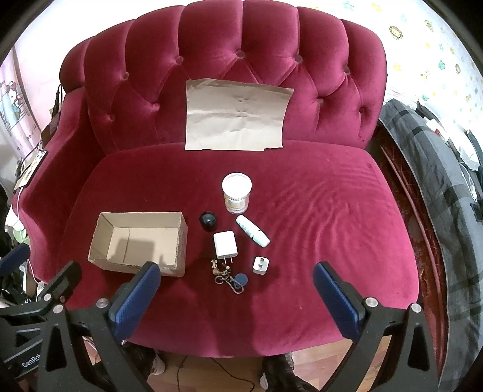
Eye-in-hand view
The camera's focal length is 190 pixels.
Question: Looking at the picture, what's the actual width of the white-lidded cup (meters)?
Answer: about 0.053 m

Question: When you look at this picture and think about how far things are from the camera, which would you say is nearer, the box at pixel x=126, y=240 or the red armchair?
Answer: the box

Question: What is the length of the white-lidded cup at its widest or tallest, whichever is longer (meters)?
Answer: about 0.093 m

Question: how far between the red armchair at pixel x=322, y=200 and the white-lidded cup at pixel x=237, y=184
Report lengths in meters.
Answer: about 0.238 m

